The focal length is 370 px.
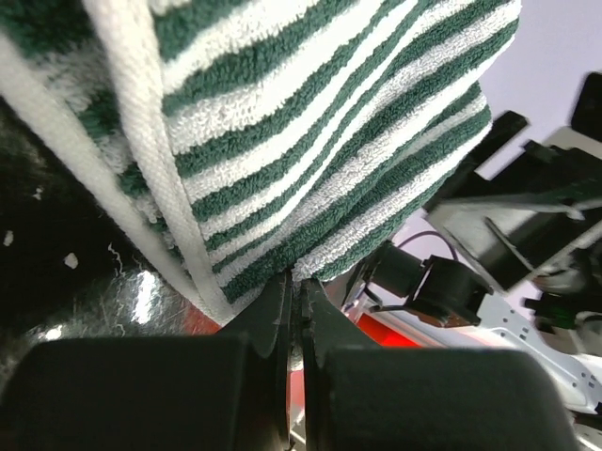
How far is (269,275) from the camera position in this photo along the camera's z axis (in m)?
0.127

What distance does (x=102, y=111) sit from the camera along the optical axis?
0.063 meters

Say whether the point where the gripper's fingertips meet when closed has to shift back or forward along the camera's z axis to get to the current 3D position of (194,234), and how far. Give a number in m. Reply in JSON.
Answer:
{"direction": "back", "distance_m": 0.055}

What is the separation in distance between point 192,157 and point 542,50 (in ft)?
2.502

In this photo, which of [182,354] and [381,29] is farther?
[381,29]

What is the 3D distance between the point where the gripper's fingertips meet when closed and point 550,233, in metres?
0.173

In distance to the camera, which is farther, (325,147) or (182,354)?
(325,147)

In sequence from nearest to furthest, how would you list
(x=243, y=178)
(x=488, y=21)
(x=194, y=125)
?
(x=194, y=125) < (x=243, y=178) < (x=488, y=21)

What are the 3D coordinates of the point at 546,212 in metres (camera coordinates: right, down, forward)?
(0.149, -0.010, 0.223)

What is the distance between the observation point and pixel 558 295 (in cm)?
32.4

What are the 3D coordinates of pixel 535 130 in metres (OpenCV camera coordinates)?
(0.426, -0.181, 0.662)

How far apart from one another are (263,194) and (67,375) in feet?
0.243

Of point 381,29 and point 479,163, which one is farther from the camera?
point 479,163

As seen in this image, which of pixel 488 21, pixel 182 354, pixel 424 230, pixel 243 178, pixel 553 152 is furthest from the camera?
pixel 424 230

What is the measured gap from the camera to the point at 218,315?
0.407 ft

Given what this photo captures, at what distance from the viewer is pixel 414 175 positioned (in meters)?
0.148

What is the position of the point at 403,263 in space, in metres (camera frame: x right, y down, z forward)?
(0.138, 0.048, 0.505)

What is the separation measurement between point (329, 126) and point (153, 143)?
61 millimetres

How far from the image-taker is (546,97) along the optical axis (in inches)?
25.32

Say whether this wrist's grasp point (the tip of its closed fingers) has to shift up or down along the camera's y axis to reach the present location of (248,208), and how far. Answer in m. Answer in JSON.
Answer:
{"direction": "up", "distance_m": 0.025}

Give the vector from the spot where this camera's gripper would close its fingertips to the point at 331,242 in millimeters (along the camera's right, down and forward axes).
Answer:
(13, -14, -15)

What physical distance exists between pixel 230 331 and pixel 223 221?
3.1cm

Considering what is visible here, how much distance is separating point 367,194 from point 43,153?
0.106m

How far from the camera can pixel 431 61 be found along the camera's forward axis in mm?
142

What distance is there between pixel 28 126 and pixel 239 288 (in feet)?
0.262

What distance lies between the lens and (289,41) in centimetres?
7.4

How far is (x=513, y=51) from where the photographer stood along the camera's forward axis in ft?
2.110
